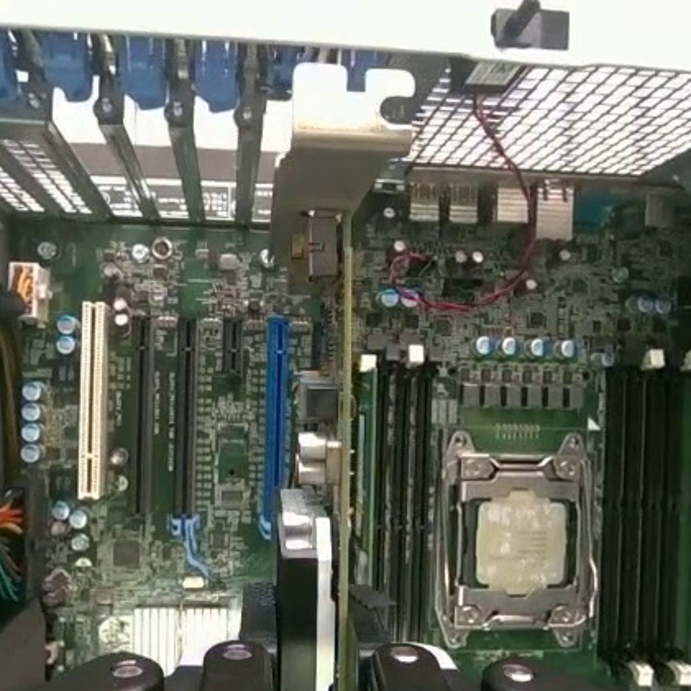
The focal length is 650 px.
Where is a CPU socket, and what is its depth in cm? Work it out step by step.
Location: (516, 550)
Edges: (516, 455), (516, 629)
Apparent size = 629 - 455 = 174 px
True size ≈ 8.2 cm
Distance = focal length * true size / apparent size = 650 * 8.2 / 174 = 30.6 cm
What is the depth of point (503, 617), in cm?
30.3
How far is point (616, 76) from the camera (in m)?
0.189
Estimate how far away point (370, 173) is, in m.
0.128
